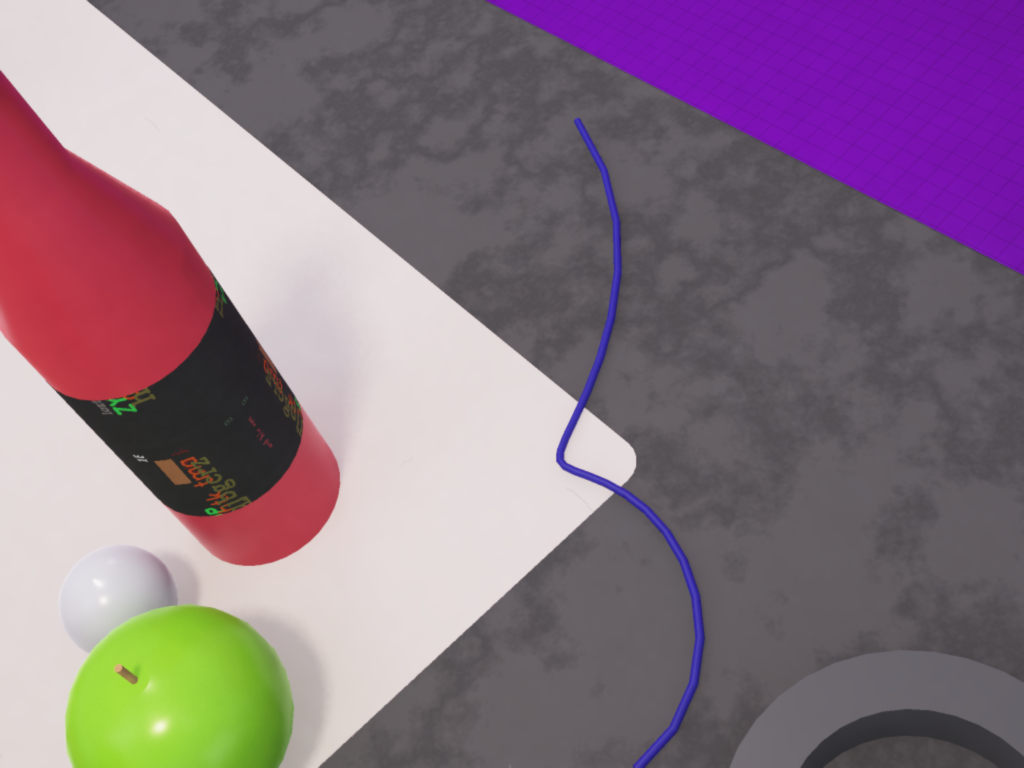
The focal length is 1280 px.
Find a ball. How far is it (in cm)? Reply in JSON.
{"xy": [112, 592], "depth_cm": 43.4}
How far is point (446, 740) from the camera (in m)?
0.419
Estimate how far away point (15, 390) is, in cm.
54.8
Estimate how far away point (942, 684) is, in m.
0.370
